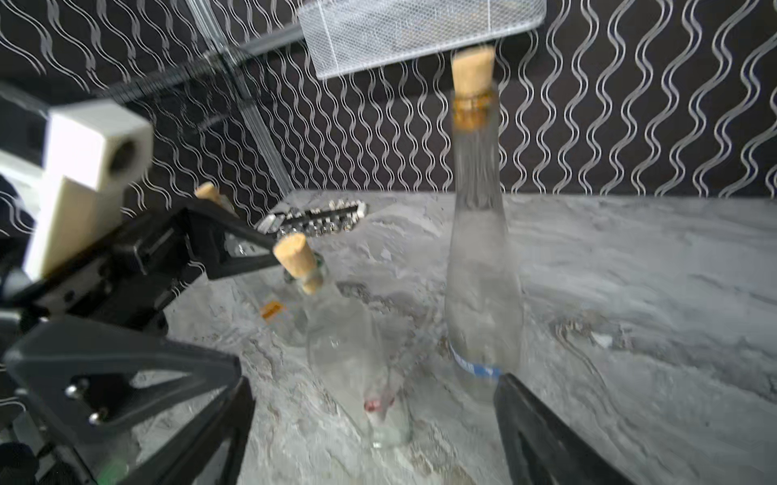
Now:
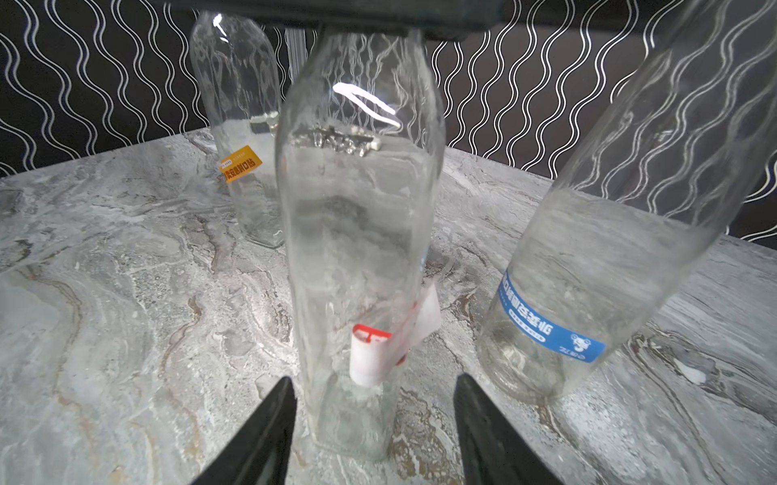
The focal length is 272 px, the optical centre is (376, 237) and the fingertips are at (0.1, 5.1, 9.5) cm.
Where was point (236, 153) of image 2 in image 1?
[267, 306]
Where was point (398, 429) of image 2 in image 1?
[416, 447]
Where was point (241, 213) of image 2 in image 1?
[277, 327]
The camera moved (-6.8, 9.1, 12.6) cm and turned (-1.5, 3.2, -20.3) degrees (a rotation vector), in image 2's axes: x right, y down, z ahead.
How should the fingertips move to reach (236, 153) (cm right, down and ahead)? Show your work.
In image 1: (267, 306)
Lens distortion: small, but non-square pixels can throw off triangulation
Estimated depth ~ 25.3 cm
Right of the camera ~ -13.0 cm
Down from the camera ~ -7.3 cm
Offset = (right, down, depth) - fingertips = (-13.0, -7.3, 25.3) - (0.1, 5.1, 9.5) = (-13.1, -12.4, 15.8) cm
If I closed now, would that point be between the fingertips? no
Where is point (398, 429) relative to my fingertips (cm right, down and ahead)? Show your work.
In image 1: (416, 447)
Lens distortion: small, but non-square pixels can throw off triangulation
Estimated depth ~ 19.4 cm
Right of the camera ~ 1.6 cm
Down from the camera ~ 12.8 cm
Offset = (right, down, depth) - fingertips = (1.6, 12.8, 19.4) - (0.1, 5.1, 9.5) = (1.5, 7.7, 9.9) cm
If I closed now, would that point be between the fingertips? no
